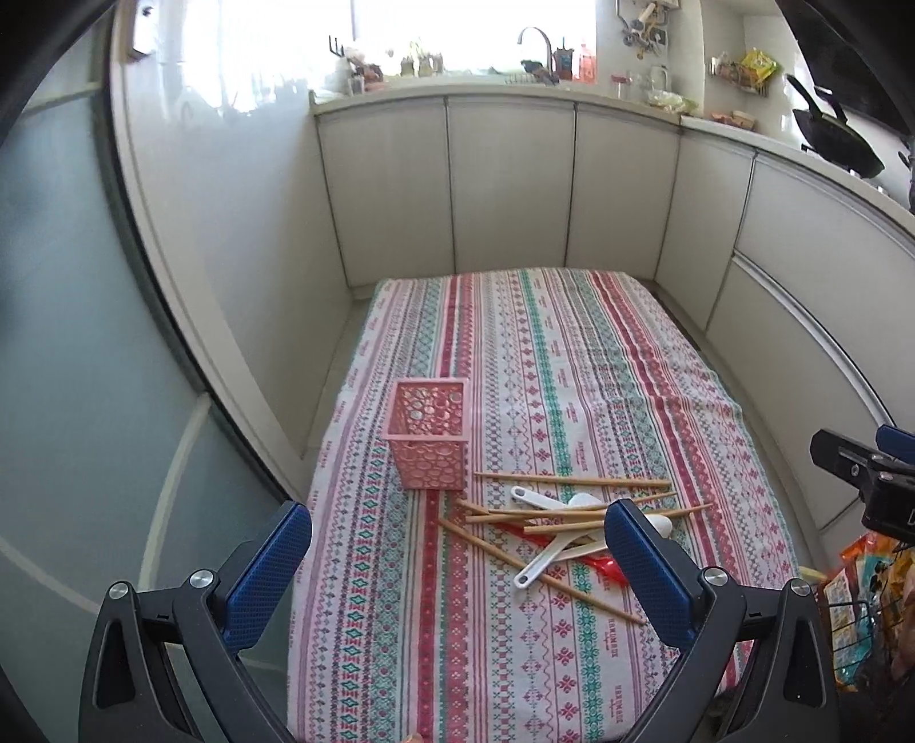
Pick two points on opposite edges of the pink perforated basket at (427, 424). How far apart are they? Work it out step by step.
Real size: about 11.9 cm
Edges: (426, 379), (426, 488)
Apparent size = 488 - 379 = 109 px
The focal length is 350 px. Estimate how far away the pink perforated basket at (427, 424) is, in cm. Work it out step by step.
Distance from the camera = focal length * real size / apparent size = 350 * 11.9 / 109 = 38.2 cm
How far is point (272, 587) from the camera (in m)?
0.079
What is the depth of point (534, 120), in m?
0.819
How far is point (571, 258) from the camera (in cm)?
118.6
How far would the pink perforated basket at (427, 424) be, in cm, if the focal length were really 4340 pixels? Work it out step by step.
Distance from the camera = focal length * real size / apparent size = 4340 * 11.9 / 109 = 473.8 cm
